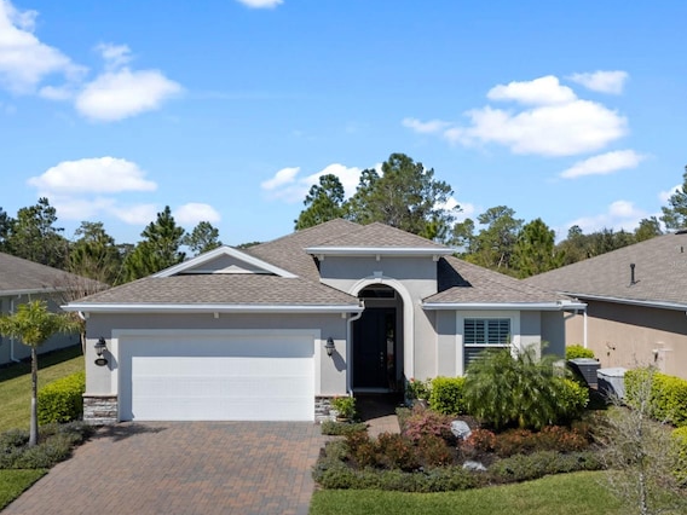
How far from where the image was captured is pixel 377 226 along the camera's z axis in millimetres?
16576

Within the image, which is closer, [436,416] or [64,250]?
[436,416]

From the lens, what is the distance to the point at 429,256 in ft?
49.7

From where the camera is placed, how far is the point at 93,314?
13.3m

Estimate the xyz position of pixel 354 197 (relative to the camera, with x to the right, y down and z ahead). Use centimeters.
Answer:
(96, -505, 4951)

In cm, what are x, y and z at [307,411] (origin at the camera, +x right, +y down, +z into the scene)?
(-83, 359, 1359)

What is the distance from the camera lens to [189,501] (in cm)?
889

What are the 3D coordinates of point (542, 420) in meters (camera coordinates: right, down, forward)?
(3.99, 3.27, 11.85)

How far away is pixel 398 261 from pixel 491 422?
4.67 meters

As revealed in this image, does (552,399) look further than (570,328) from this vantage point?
No

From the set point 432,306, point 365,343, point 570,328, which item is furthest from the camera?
point 570,328

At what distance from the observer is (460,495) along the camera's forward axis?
9.13 meters

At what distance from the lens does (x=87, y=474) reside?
10016 millimetres

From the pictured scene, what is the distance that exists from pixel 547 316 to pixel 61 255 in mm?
46611

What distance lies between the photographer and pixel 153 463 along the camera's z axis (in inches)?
418

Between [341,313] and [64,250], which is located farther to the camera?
[64,250]

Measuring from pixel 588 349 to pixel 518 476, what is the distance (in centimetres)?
1152

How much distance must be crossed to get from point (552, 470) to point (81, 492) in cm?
778

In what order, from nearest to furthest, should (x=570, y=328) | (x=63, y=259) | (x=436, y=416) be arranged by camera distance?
1. (x=436, y=416)
2. (x=570, y=328)
3. (x=63, y=259)

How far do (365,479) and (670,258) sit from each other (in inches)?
600

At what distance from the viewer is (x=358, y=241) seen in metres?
15.2

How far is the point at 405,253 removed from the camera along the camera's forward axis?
49.1 feet

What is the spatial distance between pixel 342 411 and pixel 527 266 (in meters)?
20.0
